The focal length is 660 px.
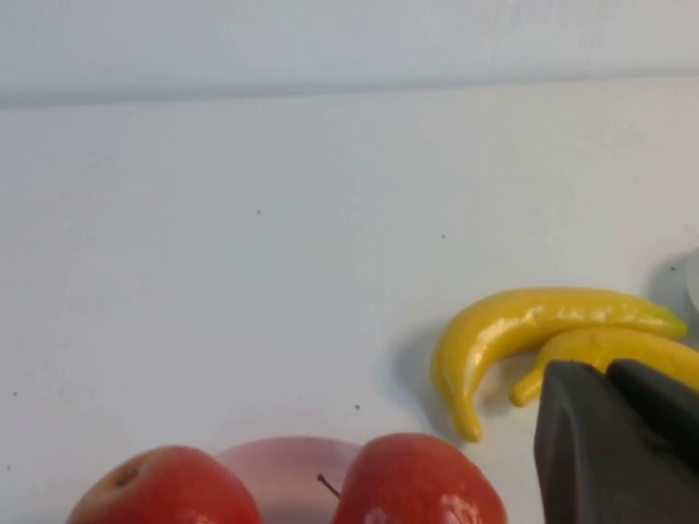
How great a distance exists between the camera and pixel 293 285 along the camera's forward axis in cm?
46.8

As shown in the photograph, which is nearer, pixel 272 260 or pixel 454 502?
pixel 454 502

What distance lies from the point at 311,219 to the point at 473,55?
29.6 cm

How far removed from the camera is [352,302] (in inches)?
17.93

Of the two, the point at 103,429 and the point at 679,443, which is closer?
the point at 679,443

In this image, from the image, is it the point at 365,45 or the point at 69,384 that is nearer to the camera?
the point at 69,384

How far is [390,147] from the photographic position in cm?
61.4

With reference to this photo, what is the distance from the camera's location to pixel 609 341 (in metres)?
0.39

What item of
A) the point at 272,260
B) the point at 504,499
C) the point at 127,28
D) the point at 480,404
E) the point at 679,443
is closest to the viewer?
the point at 679,443

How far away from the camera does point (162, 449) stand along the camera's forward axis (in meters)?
0.28

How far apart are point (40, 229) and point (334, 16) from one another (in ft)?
1.11

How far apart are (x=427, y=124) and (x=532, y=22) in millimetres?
158

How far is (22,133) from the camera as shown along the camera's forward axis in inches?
24.52

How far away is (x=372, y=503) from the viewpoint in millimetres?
245

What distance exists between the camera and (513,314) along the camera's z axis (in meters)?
0.40

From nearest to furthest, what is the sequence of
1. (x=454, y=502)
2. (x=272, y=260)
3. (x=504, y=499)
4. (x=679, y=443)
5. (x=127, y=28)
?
(x=679, y=443) < (x=454, y=502) < (x=504, y=499) < (x=272, y=260) < (x=127, y=28)

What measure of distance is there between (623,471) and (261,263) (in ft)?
1.38

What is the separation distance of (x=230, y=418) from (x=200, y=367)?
46 mm

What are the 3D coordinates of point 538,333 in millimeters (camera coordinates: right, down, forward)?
(119, 39, 408)

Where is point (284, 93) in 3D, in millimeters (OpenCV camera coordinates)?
(-63, -186, 690)

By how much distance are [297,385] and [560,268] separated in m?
0.22

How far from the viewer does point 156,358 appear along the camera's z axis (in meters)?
0.41

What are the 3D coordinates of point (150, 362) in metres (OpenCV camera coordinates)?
(-0.121, 0.057, 0.411)
